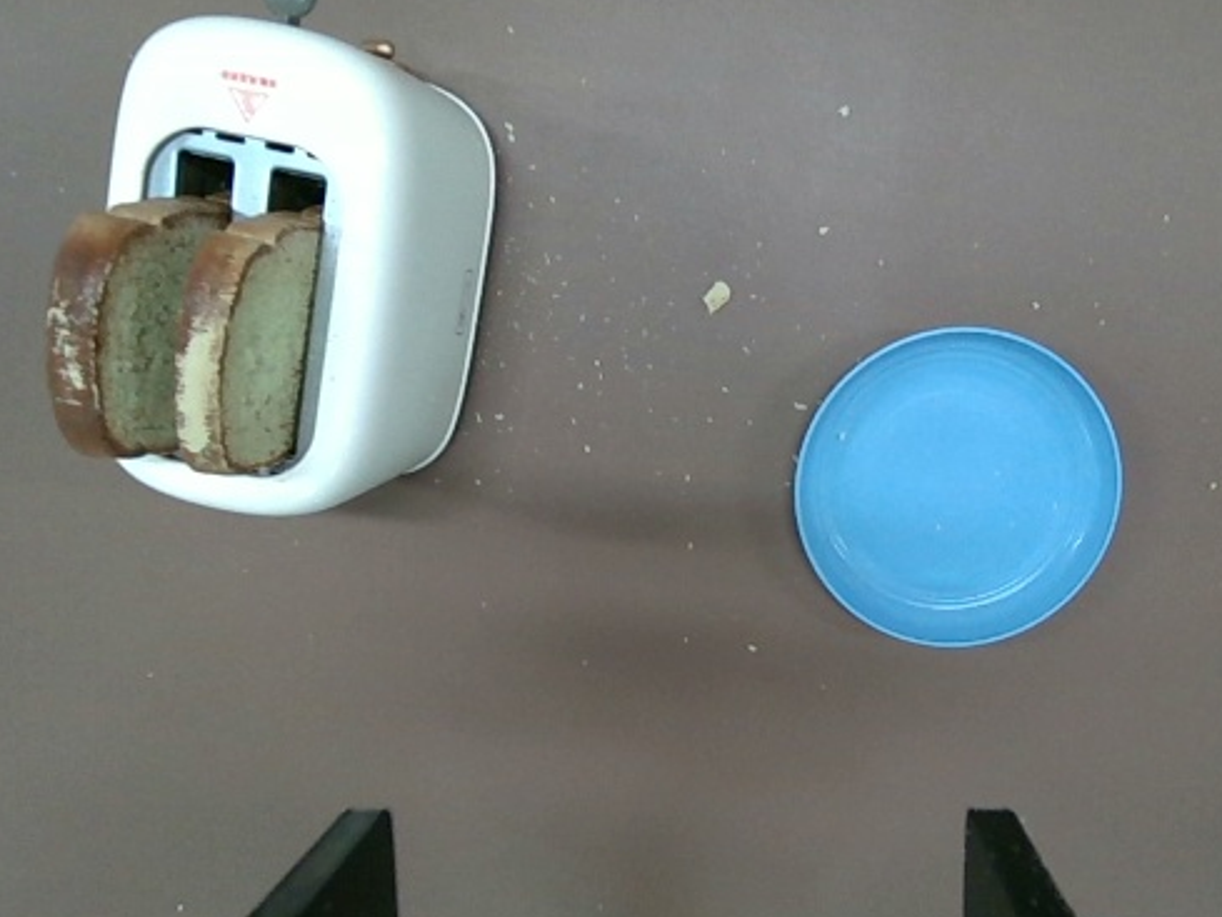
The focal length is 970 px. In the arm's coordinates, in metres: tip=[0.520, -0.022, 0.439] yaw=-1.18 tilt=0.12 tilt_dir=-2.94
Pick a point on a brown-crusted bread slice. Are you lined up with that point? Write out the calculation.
Brown-crusted bread slice: pixel (121, 271)
Spot straight below the gripper: (742, 412)
Gap right in the image ≈ -0.230 m
Gap up in the image ≈ 0.096 m
Image right, in the arm's axes = (cos(yaw), sin(yaw)) = (cos(-1.18), sin(-1.18)) = (0.381, -0.925)
Image up, in the arm's axes = (-sin(yaw), cos(yaw)) = (0.925, 0.381)
Move = gap right × image right + gap up × image up = -0.230 × (0.381, -0.925) + 0.096 × (0.925, 0.381) = (0.001, 0.249) m
Goal = tip + move = (0.520, -0.022) + (0.001, 0.249) = (0.521, 0.227) m
Distance to move = √(0.001² + 0.249²) = 0.249 m
Lined up (within 0.02 m)? 0.249 ≥ 0.02, so no
